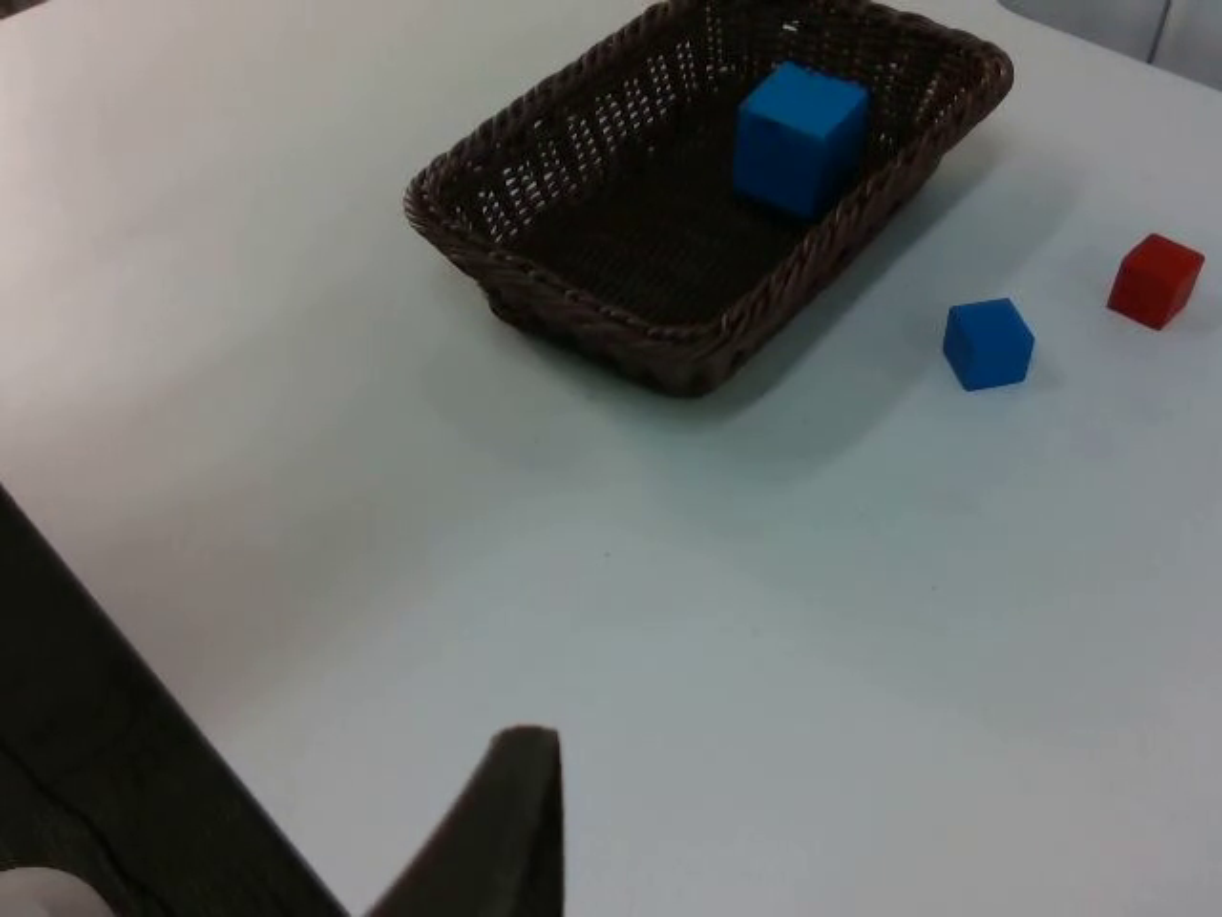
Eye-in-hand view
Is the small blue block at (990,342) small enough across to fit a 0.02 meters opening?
no

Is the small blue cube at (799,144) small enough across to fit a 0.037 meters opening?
no

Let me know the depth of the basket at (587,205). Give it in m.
0.645 meters

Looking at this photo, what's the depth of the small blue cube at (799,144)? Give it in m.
0.593 meters

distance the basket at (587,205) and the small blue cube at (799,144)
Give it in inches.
4.8 inches

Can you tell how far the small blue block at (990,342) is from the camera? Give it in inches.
21.0 inches

